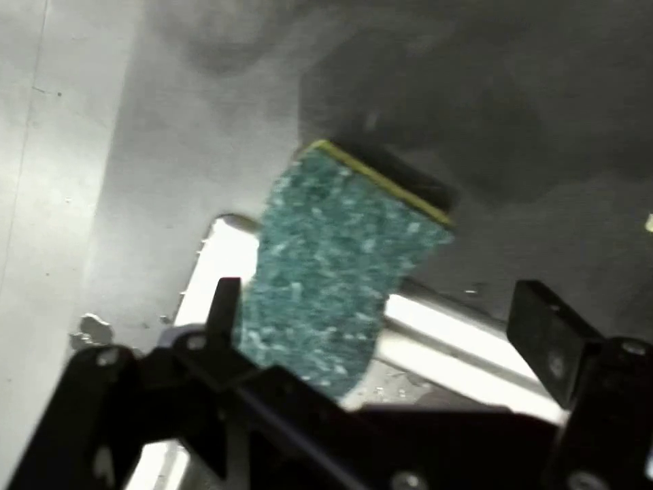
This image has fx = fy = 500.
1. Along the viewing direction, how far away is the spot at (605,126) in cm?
It's 21.9 cm away.
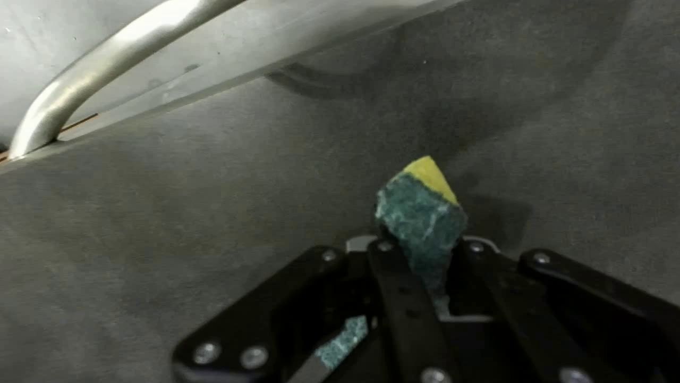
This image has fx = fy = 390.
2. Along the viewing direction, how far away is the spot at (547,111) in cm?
It's 17.1 cm away.
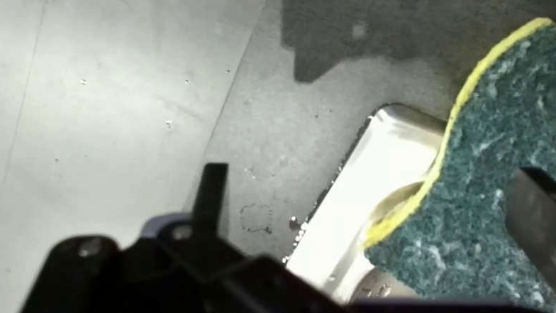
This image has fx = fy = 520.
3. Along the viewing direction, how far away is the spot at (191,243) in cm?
It's 11.2 cm away.
